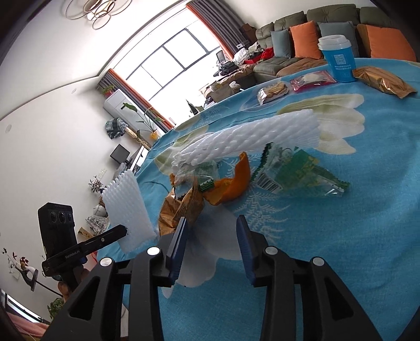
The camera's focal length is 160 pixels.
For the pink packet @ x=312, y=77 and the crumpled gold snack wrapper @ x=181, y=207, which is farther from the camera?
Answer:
The pink packet.
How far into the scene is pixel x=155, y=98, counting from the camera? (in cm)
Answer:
426.2 cm.
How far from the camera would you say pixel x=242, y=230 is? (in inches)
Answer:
3.8 in.
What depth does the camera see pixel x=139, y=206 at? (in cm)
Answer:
20.2 cm.
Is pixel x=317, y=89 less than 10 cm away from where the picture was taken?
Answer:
No.
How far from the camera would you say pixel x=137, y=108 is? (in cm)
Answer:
306.9 cm.
